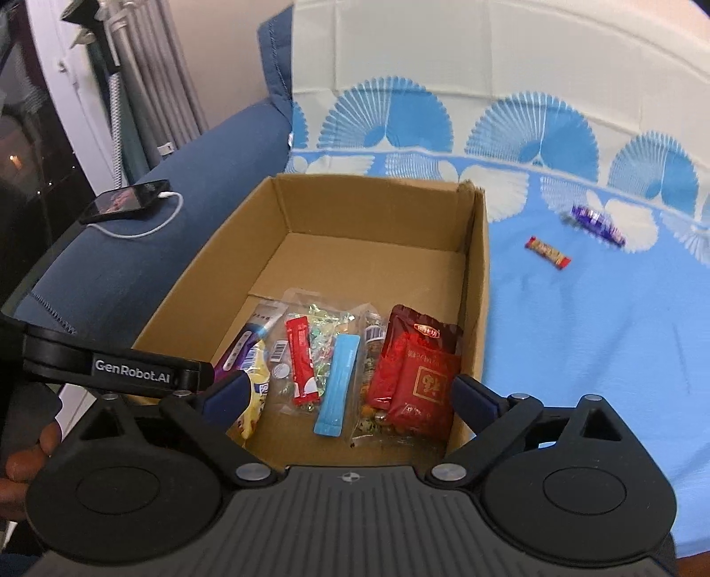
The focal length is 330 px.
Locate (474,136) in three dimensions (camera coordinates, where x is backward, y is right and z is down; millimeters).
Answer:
(-530, 223, -295)

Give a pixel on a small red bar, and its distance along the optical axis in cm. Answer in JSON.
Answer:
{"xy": [547, 253], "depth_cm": 41.9}

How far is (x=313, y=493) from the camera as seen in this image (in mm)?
51

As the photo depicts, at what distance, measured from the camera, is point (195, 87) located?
85.0 centimetres

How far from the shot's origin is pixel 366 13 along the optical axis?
469mm

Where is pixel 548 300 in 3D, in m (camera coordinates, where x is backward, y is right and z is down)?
(-0.376, 0.252, 0.004)

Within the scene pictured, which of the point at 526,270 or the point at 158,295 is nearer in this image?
the point at 158,295

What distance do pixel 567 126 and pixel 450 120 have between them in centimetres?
22.8

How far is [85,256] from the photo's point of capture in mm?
322

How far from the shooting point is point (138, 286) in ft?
1.139

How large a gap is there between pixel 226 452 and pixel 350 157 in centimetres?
62.0

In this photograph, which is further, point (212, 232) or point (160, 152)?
point (160, 152)

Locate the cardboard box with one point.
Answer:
(474, 284)

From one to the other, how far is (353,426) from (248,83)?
0.980 metres

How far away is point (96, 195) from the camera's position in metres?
0.855

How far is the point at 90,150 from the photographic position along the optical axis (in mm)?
762

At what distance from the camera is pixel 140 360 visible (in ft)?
0.419

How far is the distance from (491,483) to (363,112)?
65.9 centimetres

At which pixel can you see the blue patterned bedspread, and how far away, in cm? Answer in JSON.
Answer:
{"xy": [576, 346], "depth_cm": 32.4}

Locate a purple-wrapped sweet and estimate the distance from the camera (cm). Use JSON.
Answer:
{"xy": [596, 225], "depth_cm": 42.7}

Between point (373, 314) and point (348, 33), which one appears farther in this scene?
point (348, 33)
